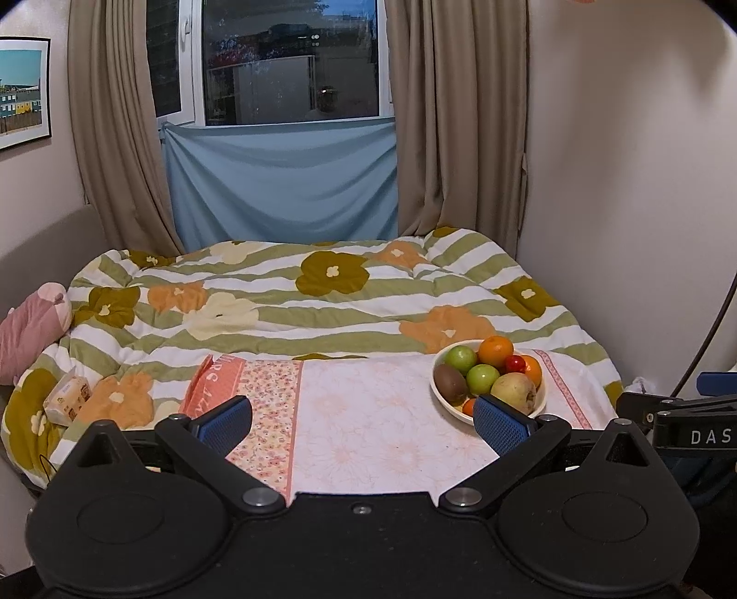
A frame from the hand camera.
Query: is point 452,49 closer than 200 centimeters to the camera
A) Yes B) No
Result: A
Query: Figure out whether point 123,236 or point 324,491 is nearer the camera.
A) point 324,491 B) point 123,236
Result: A
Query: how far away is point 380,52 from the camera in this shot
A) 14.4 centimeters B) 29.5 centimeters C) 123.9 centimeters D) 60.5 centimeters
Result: C
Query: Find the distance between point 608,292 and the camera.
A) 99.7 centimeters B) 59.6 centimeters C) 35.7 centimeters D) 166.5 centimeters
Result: A
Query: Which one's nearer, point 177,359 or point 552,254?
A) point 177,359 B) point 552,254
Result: A
